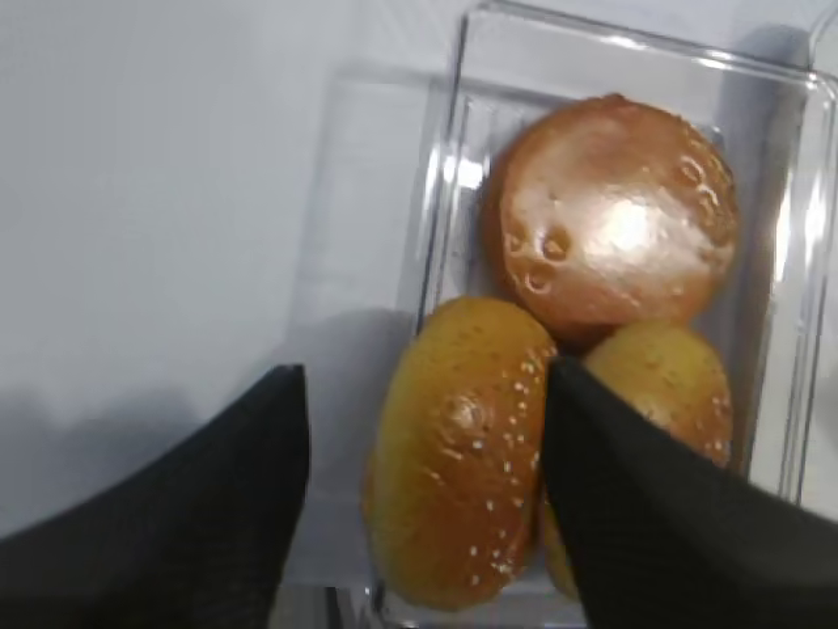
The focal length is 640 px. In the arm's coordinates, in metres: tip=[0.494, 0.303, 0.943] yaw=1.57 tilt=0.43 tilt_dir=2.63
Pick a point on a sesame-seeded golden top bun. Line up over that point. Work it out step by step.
Sesame-seeded golden top bun: at (460, 465)
Spot straight below the gripper: (385, 394)
Gap right in the image ≈ 0.017 m
Gap up in the image ≈ -0.016 m
Image right, in the arm's axes = (cos(yaw), sin(yaw)) = (cos(1.57), sin(1.57)) = (0.001, 1.000)
Image up, in the arm's axes = (-sin(yaw), cos(yaw)) = (-1.000, 0.001)
Move = gap right · image right + gap up · image up = 0.017 · (0.001, 1.000) + (-0.016) · (-1.000, 0.001) = (0.016, 0.017) m
Goal = tip + move = (0.494, 0.303) + (0.016, 0.017) = (0.510, 0.320) m
Distance to move = √(0.016² + 0.017²) = 0.023 m
Already lined up (within 0.02 m)? 0.023 ≥ 0.02, so no
